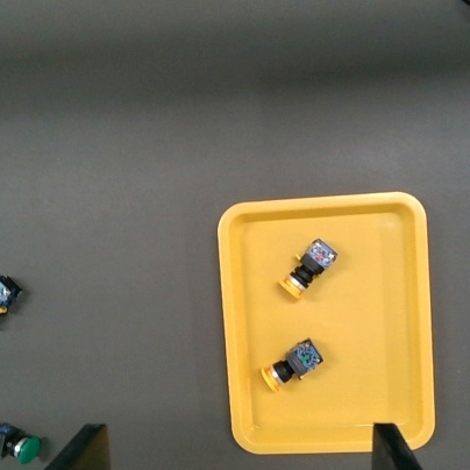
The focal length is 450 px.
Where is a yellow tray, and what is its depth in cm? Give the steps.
Pixel: (365, 313)
Edge pixels: (319, 198), (337, 451)
Apparent span = sqrt((337 - 319)^2 + (451 - 198)^2) = 254 px
True span ≈ 32.9 cm
Distance = focal length * true span / apparent span = 450 * 32.9 / 254 = 58.3 cm
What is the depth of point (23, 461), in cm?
62.8
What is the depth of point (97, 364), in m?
0.64
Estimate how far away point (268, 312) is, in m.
0.61
